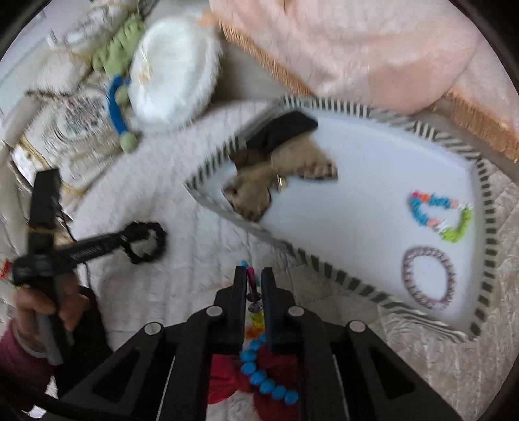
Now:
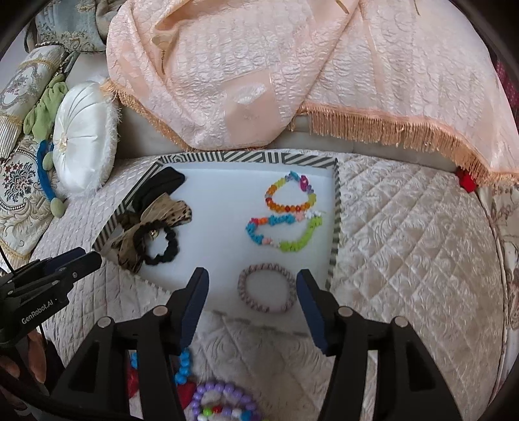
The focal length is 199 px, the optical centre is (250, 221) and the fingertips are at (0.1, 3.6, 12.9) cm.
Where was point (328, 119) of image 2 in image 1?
[469, 111]
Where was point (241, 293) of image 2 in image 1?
[407, 277]
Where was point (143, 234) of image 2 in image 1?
[267, 181]
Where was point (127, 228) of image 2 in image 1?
[245, 168]
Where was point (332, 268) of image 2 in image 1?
[491, 271]
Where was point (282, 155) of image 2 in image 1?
[434, 132]
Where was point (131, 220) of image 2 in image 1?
[251, 159]
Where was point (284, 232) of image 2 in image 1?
[446, 217]
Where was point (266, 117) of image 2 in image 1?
[415, 87]
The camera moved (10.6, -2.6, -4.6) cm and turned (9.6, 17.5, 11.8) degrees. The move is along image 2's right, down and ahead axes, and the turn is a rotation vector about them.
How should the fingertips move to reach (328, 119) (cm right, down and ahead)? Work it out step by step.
Match in image 1: (469, 111)
Lens distortion: too large to triangulate
Estimated depth ≈ 26.7 cm
Right of the camera ≈ 12.2 cm
Down from the camera ≈ -16.2 cm
Offset = (right, down, depth) - fingertips = (12.2, -16.2, 26.7) - (0.1, 3.6, 12.9) = (12.1, -19.8, 13.8) cm
Between the fingers? no
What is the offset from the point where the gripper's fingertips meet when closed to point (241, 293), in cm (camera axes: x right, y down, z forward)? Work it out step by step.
Match in image 1: (407, 277)
Lens distortion: too large to triangulate
Estimated depth ≈ 19.1 cm
Right of the camera ≈ -0.9 cm
Down from the camera ≈ 7.3 cm
Offset = (right, down, depth) - fingertips = (-0.9, 7.3, 19.1) - (0.1, 3.6, 12.9) = (-1.0, 3.7, 6.2) cm
Between the fingers? no
